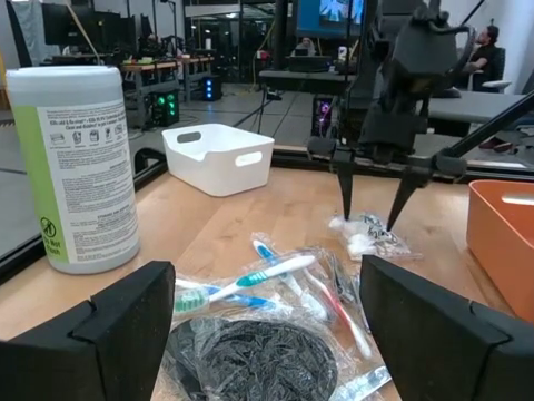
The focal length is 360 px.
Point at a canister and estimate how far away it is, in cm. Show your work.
Position in the image: (72, 167)
Edge pixels: (61, 67), (92, 273)
Span in pixels = √((92 − 61)² + (273 − 67)²) = 208 px
Real span ≈ 21.3 cm
Distance = focal length × real span ÷ span in pixels = 360 × 21.3 ÷ 208 = 36.9 cm
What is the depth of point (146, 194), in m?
0.62
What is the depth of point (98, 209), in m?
0.38
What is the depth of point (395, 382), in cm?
8.8
